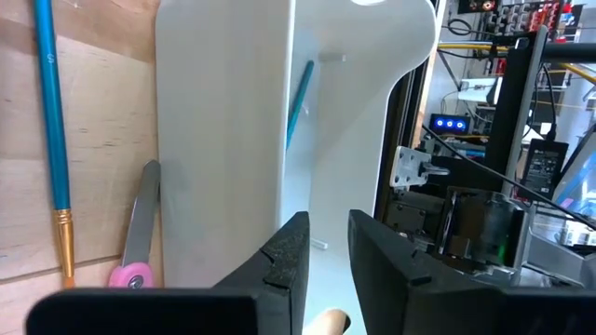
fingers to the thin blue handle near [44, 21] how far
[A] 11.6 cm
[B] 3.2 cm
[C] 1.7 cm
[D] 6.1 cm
[A] 11.6 cm
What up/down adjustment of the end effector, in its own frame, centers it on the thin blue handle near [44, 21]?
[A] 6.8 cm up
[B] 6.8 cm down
[A] 6.8 cm up
